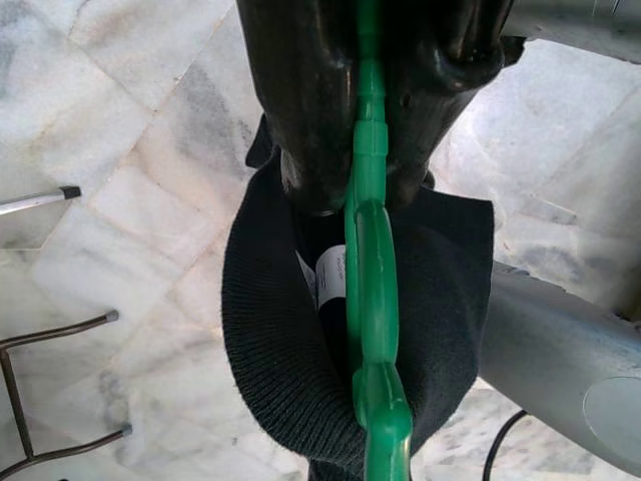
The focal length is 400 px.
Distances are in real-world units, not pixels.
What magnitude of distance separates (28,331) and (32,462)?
33.0 centimetres

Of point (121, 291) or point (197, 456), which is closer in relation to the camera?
point (121, 291)

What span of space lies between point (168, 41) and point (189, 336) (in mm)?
666

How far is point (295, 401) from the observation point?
0.078 m

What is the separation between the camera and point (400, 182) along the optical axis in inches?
3.05

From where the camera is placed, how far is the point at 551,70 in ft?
2.494

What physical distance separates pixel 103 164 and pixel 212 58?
324 mm

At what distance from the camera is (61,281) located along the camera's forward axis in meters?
0.951

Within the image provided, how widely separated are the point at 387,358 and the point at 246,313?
3.5 cm

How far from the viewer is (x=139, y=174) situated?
2.758 feet

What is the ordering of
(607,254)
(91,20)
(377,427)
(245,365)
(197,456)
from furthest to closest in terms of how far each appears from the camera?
(197,456) > (607,254) > (91,20) > (245,365) > (377,427)

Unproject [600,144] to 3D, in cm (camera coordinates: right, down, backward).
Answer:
(57.2, -21.4, -81.1)

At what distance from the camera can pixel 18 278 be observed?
3.115 ft

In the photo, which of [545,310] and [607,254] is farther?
[607,254]

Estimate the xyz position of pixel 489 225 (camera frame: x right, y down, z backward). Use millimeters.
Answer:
(65, -9, -154)

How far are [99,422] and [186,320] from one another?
46.7cm

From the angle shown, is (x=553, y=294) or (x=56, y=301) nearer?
(x=553, y=294)

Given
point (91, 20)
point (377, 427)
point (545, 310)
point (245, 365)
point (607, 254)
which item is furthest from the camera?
point (607, 254)

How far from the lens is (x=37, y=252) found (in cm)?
92.1

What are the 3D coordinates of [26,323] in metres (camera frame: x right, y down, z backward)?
(-0.743, 0.187, -1.002)

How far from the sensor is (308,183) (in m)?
0.075

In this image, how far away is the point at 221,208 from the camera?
2.849 feet

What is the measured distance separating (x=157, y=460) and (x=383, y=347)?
4.568 feet
